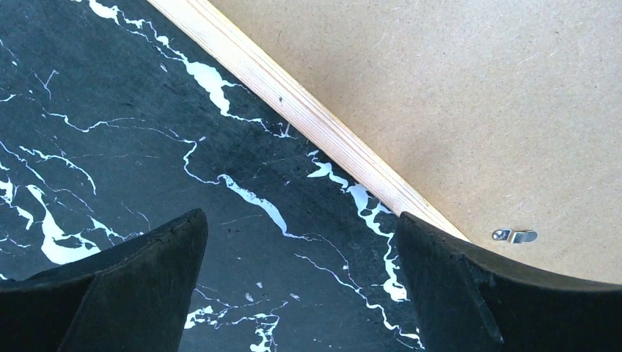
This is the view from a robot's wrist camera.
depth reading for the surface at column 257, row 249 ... 18.4 cm
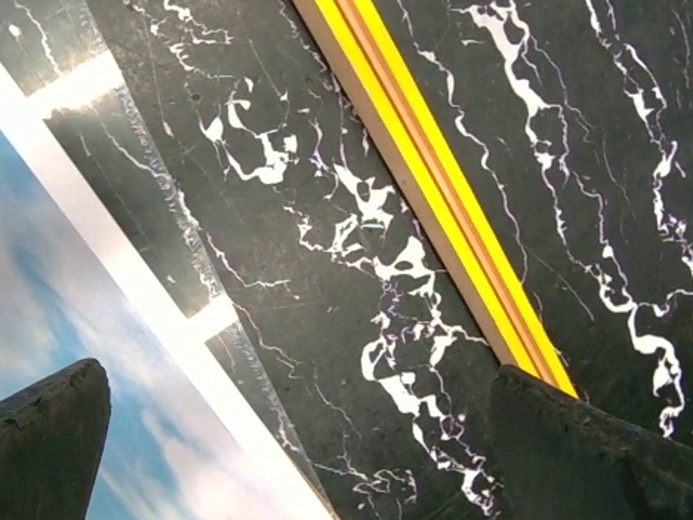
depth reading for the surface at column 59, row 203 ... 24.9 cm
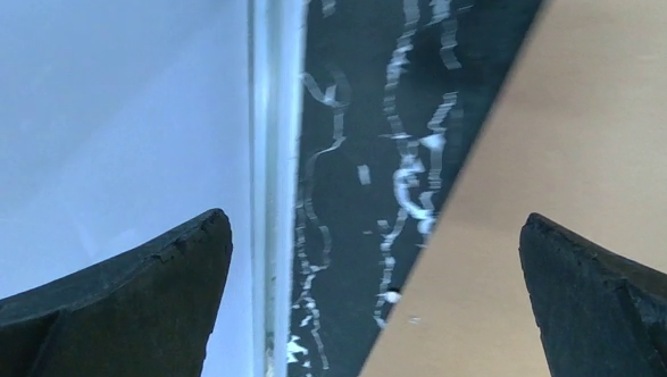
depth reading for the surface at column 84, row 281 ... 9.6 cm
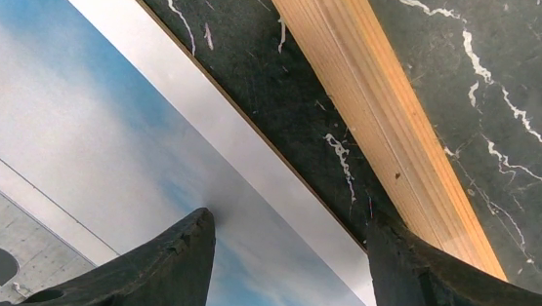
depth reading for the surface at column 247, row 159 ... 14.0 cm
